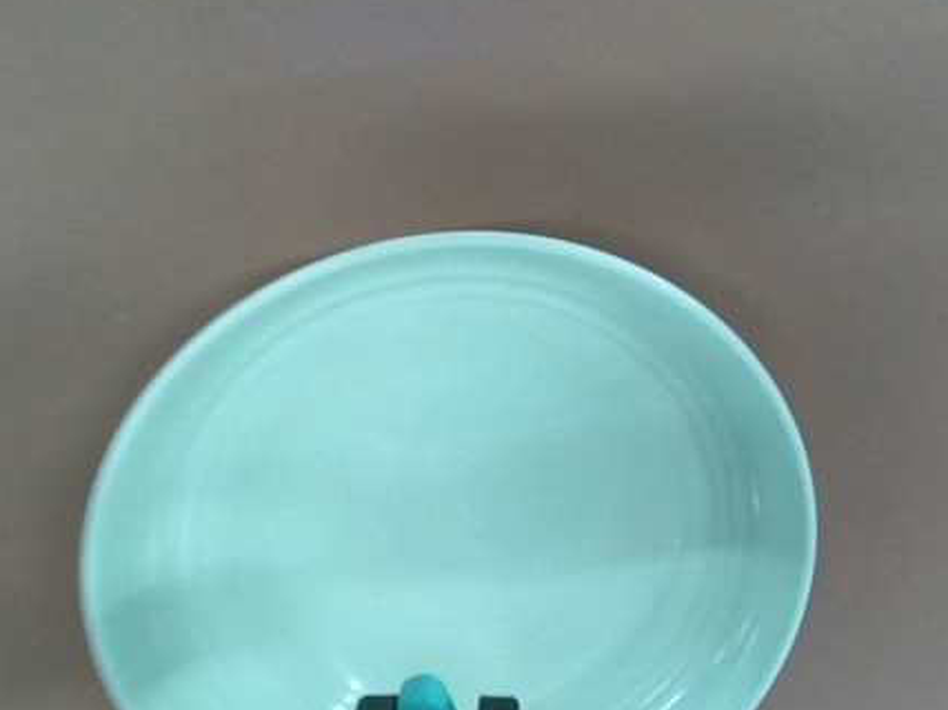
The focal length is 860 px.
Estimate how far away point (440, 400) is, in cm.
23.2
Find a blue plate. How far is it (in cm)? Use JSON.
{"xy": [480, 460], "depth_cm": 24.0}
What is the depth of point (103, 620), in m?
0.23
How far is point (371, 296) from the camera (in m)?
0.21
